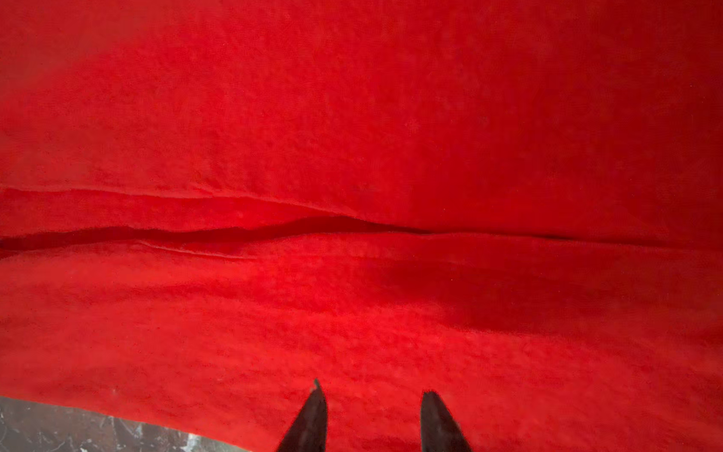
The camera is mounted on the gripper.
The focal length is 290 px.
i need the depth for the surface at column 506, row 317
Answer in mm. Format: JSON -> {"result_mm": 110}
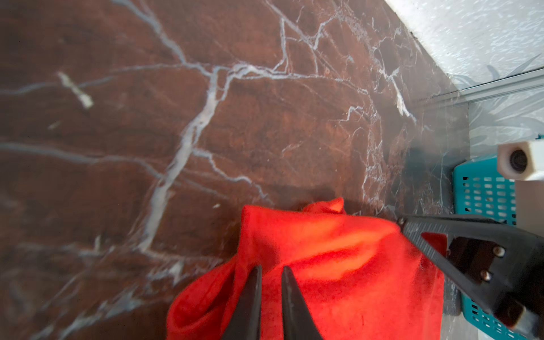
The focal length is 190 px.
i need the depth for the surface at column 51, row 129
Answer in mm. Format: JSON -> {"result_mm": 61}
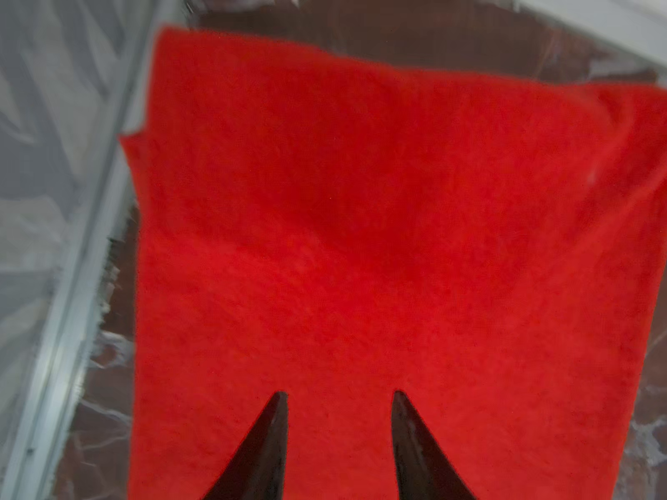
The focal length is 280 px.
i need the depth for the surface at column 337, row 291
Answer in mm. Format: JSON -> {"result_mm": 136}
